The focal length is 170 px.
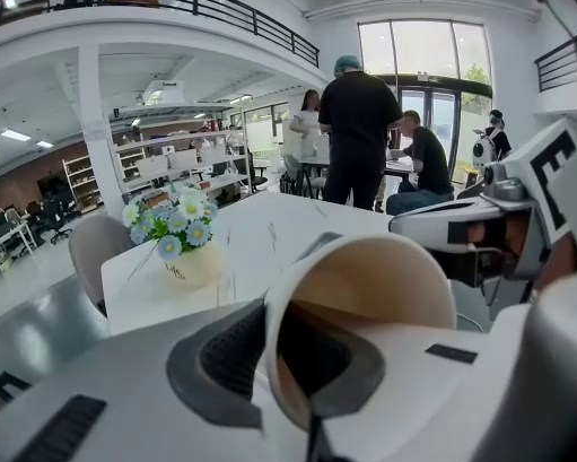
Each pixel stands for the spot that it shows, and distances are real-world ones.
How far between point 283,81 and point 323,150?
11.657 ft

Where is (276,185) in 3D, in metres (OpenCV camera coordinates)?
(-0.273, -1.030, 3.779)

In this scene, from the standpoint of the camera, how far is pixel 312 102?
1976mm

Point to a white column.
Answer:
(95, 141)

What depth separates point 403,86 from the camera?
316.1 cm

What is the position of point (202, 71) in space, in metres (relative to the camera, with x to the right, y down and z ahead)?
(-1.672, -3.247, 2.342)

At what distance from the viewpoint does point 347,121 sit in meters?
0.869

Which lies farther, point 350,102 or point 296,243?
point 350,102

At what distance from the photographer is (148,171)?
61.98 inches

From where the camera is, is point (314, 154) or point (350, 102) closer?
point (350, 102)

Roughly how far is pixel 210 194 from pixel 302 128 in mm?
1857

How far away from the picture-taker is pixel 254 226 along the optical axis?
0.494 m

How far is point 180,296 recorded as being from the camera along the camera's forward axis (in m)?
0.268

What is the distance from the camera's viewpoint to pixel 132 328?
196 millimetres

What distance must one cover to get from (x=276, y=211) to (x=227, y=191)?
8.603 feet

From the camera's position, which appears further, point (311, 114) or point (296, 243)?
point (311, 114)

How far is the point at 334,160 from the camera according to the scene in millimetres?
1013

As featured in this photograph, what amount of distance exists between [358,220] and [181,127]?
6.868 metres
